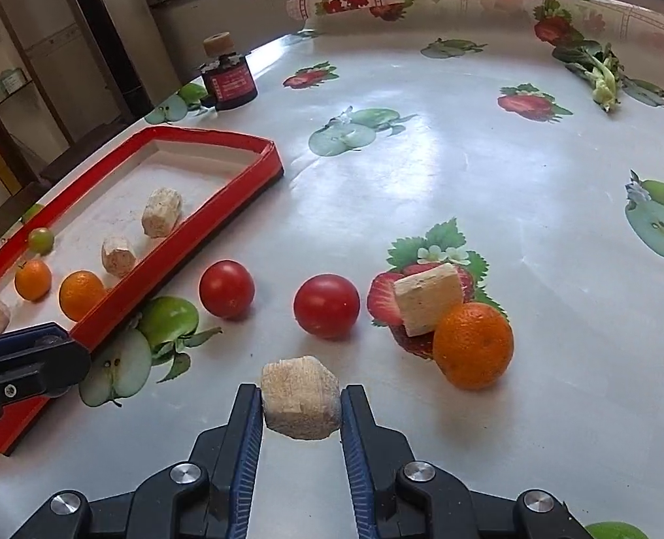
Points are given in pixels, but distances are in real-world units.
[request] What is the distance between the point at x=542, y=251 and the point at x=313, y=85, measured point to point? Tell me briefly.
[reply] My estimate is 34.3 cm.
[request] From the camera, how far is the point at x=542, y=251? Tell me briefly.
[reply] The depth is 21.4 cm.
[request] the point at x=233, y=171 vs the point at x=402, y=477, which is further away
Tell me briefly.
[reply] Looks like the point at x=233, y=171.
